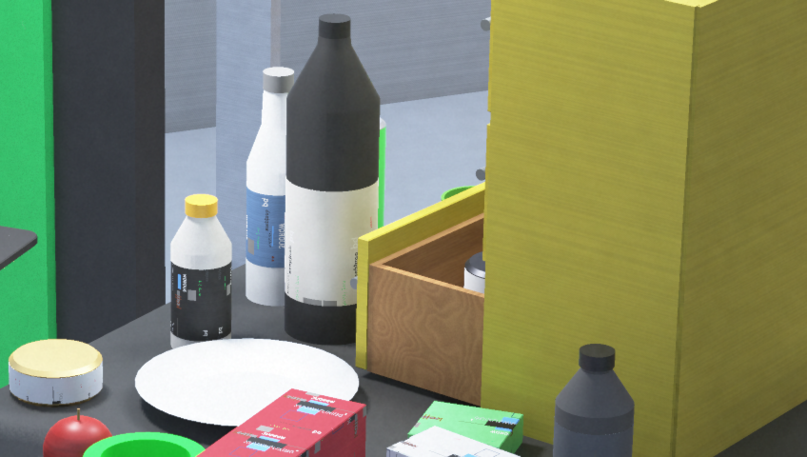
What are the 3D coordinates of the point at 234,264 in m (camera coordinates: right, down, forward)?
(-0.306, 0.065, 5.874)

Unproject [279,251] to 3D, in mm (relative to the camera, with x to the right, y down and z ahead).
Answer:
(-121, 23, 3159)

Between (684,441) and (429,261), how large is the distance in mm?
349

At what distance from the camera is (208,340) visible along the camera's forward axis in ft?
10.009

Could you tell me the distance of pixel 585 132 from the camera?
276.8cm

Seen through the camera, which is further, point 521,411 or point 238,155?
point 238,155

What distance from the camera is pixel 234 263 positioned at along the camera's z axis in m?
5.873

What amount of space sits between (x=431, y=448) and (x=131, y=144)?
152.9 centimetres

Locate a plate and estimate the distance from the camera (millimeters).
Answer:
(239, 378), 2996 millimeters

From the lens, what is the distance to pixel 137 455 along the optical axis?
9.053 feet

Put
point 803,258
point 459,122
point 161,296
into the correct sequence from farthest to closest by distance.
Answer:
point 459,122, point 161,296, point 803,258

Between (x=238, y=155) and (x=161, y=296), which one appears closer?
(x=161, y=296)

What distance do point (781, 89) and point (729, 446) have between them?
0.324 m

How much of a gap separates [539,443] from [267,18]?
9.411 ft

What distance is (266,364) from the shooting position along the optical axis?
301.9 centimetres

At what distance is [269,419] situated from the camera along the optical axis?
272.9cm

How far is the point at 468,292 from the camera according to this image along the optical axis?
114.69 inches

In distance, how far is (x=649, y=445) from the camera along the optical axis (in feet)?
9.243
